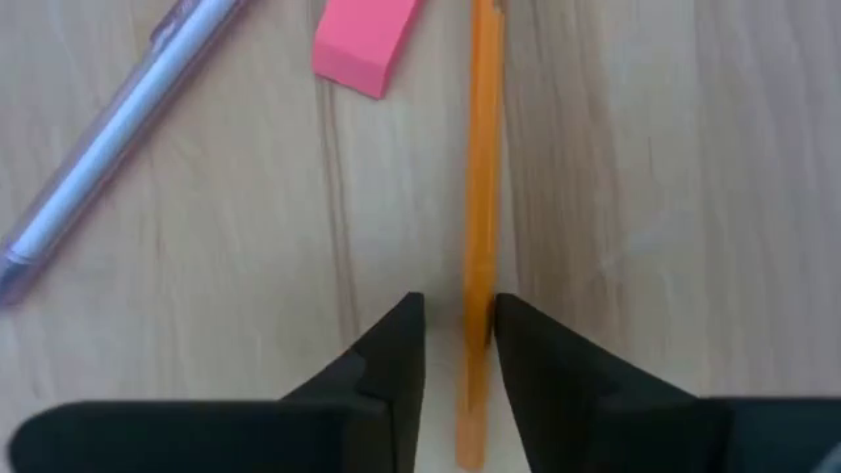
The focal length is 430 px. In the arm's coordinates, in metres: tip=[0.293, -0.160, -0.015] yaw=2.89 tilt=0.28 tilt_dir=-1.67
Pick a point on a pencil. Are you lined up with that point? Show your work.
Pencil: pixel (481, 197)
Spot straight below the gripper: (463, 314)
Error right in the image ≈ 0.004 m
Error up in the image ≈ 0.029 m
Image right, in the arm's axes = (cos(yaw), sin(yaw)) = (cos(2.89), sin(2.89)) = (-0.969, 0.249)
Image up, in the arm's axes = (-sin(yaw), cos(yaw)) = (-0.249, -0.969)
Move = error right × image right + error up × image up = 0.004 × (-0.969, 0.249) + 0.029 × (-0.249, -0.969) = (-0.011, -0.027) m
Goal = tip + move = (0.293, -0.160) + (-0.011, -0.027) = (0.282, -0.187) m
Length of the move = √((-0.011)² + (-0.027)²) = 0.029 m
Lined up (within 0.02 m)? 0.029 ≥ 0.02, so no
